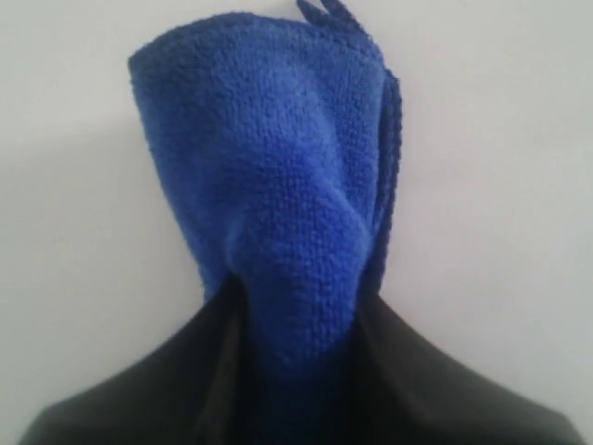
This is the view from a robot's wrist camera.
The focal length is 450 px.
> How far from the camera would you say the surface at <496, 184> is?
The estimated depth of the surface at <496, 184> from the camera is 15.0 centimeters.
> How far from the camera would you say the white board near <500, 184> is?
The estimated depth of the white board near <500, 184> from the camera is 15.0 centimeters.
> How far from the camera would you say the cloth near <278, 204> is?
The estimated depth of the cloth near <278, 204> from the camera is 9.7 centimeters.
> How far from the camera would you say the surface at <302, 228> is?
The estimated depth of the surface at <302, 228> from the camera is 9.6 centimeters.
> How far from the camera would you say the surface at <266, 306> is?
The estimated depth of the surface at <266, 306> from the camera is 9.6 centimeters.
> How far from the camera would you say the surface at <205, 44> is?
The estimated depth of the surface at <205, 44> from the camera is 9.9 centimeters.
